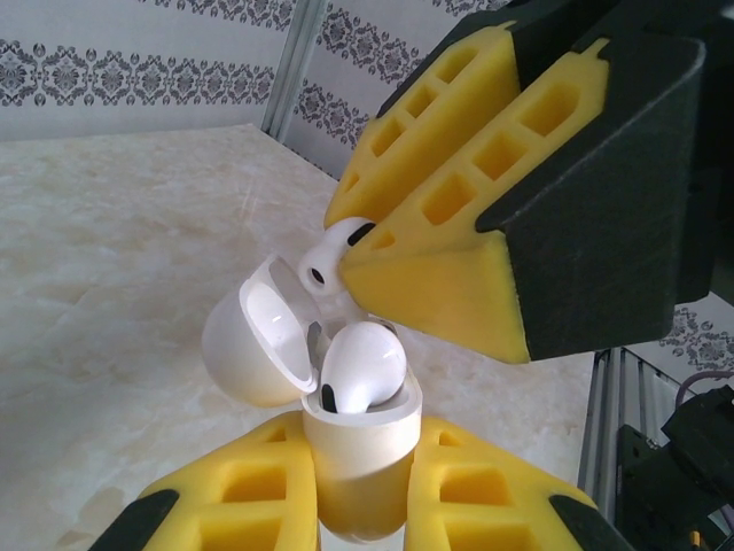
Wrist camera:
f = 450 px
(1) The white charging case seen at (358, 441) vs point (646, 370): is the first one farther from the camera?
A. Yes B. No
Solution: B.
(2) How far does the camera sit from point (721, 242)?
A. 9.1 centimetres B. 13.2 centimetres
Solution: A.
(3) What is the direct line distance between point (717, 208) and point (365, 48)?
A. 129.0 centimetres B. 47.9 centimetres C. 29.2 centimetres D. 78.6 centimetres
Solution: D.
